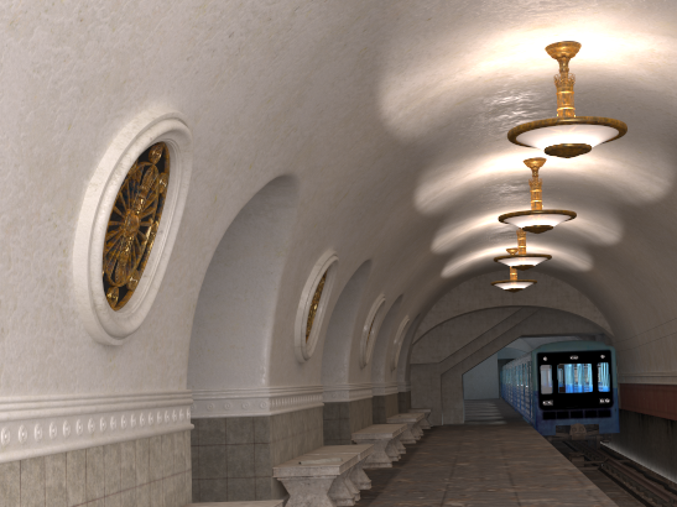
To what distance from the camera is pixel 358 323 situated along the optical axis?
1612 cm

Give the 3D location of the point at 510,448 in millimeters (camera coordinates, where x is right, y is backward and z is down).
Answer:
(2982, -18762, 3386)

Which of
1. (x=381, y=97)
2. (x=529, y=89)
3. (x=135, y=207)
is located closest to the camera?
(x=135, y=207)

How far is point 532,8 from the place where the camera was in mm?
8210

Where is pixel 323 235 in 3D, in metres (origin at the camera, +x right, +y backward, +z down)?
(-0.14, -10.86, -0.17)

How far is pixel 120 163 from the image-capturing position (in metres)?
5.20

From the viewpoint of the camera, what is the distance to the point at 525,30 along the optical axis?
8713mm

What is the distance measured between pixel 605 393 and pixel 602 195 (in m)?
12.8

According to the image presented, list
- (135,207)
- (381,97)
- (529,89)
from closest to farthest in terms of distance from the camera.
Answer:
1. (135,207)
2. (381,97)
3. (529,89)

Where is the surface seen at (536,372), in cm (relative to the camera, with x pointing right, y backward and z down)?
(507, -2772, 306)

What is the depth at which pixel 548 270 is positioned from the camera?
26.9m

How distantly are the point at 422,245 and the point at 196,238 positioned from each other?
1098cm

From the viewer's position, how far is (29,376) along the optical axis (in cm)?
475

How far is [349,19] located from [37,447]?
11.2 feet

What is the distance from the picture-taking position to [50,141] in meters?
4.59

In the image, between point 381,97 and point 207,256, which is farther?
point 381,97

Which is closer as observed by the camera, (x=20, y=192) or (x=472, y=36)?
(x=20, y=192)

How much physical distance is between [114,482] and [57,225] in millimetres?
1545

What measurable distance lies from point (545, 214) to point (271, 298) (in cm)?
488

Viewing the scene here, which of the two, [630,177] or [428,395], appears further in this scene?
[428,395]

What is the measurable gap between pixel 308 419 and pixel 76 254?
7.24m

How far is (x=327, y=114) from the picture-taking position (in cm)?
823

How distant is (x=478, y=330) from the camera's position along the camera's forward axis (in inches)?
1141
